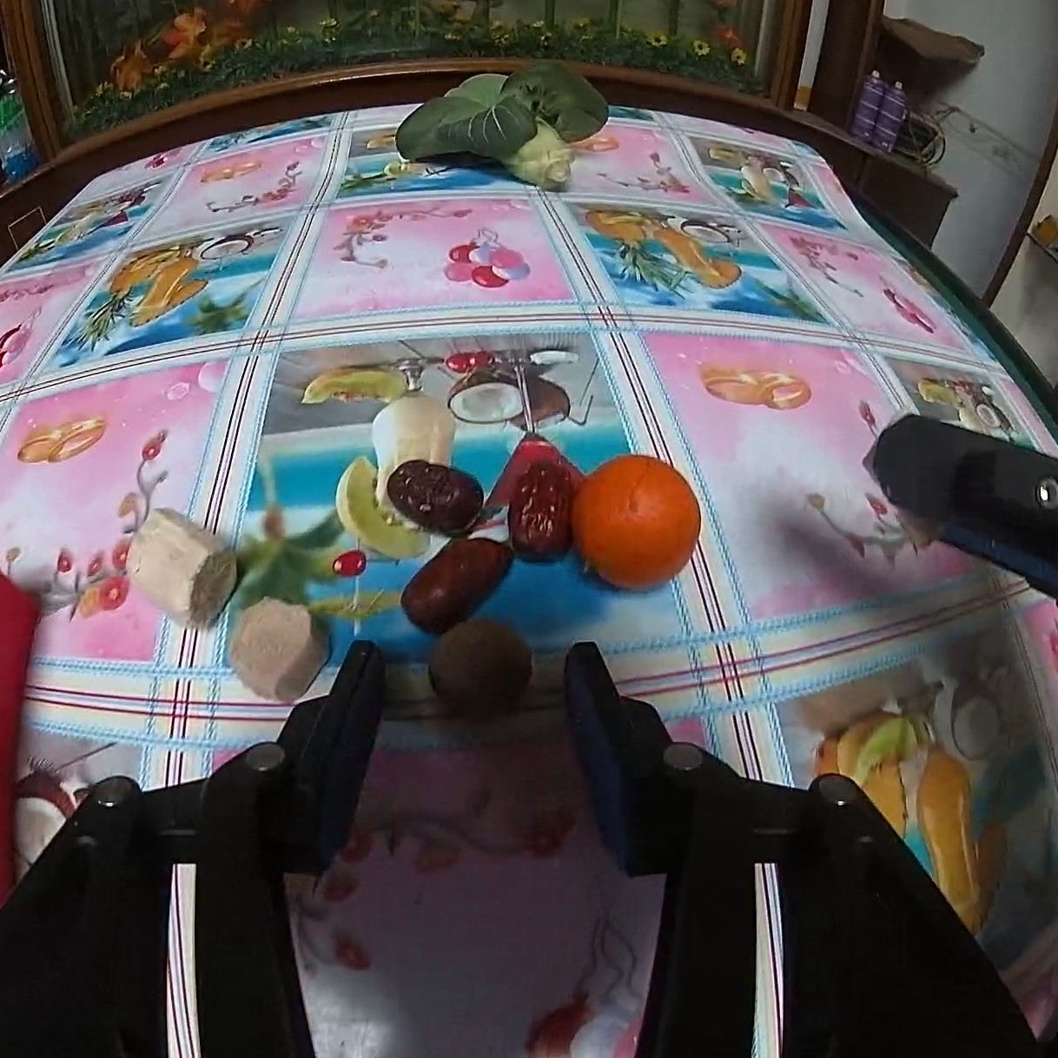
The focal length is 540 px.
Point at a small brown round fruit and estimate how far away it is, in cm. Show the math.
Location: (480, 668)
Edges: (434, 691), (529, 647)
Span in pixels = √((529 - 434)² + (691 - 647)²) = 105 px
Real span ≈ 2.3 cm
Depth = focal length × real span / span in pixels = 540 × 2.3 / 105 = 11.8 cm
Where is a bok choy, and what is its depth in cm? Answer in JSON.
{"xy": [505, 115], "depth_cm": 26.9}
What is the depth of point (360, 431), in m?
0.172
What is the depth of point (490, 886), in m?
0.097
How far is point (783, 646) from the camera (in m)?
0.129
